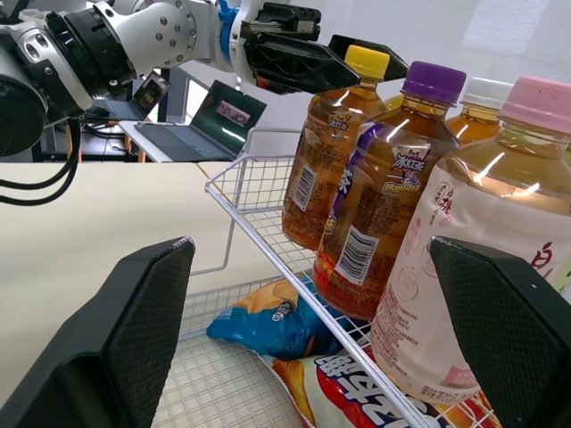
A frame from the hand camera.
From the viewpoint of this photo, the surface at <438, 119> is 20.7 centimetres away.
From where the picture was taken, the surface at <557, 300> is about 6.5 centimetres away.
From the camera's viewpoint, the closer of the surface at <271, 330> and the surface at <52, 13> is the surface at <52, 13>.
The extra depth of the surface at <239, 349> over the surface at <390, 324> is 17.7 centimetres.
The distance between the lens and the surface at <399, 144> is 19.1 centimetres.
